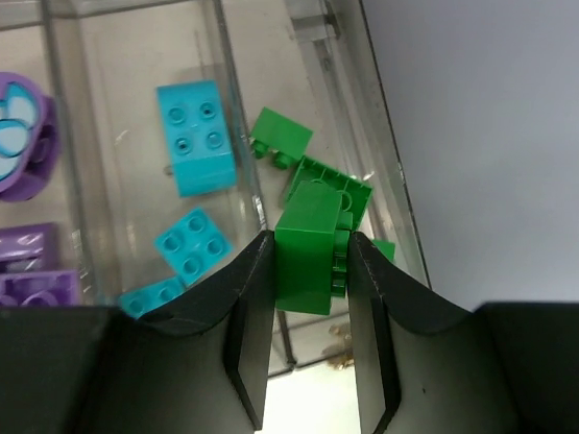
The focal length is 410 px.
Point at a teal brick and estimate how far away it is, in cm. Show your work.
Location: (194, 137)
Opposite edges: (184, 84), (209, 192)
Apparent span = sqrt((209 - 184)^2 + (192 - 84)^2) = 111 px
True span: about 5.9 cm
Depth = focal length * true span / apparent span = 410 * 5.9 / 111 = 21.8 cm
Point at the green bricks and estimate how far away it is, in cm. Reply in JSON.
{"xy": [281, 134], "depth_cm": 23.2}
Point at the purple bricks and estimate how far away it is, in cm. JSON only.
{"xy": [17, 142], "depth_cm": 19.8}
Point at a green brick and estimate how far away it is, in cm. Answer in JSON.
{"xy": [312, 220], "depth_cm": 13.6}
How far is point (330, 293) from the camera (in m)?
0.130
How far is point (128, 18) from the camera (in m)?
0.253
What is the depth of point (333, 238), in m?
0.126
